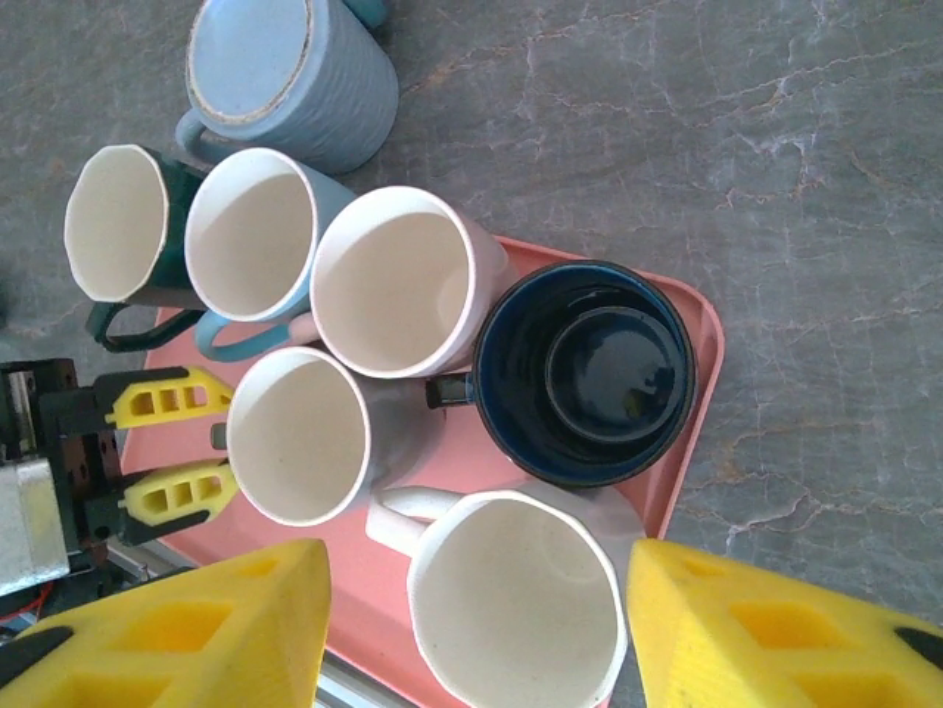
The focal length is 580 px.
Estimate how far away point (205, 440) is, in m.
0.413
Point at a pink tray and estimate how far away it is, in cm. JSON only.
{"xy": [372, 634], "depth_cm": 35.2}
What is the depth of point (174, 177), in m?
0.288
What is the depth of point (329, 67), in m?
0.299
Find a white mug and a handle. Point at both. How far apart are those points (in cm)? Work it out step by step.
White mug: pixel (318, 434), depth: about 28.8 cm
Handle: pixel (103, 313), depth: about 31.6 cm
Difference in the image plane: about 14.2 cm
Depth difference = 31.6 - 28.8 = 2.8 cm
Total distance = sqrt(difference in the image plane^2 + depth difference^2) = sqrt(14.2^2 + 2.8^2) = 14.5 cm
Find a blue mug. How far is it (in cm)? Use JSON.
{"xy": [263, 207], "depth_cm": 29.3}
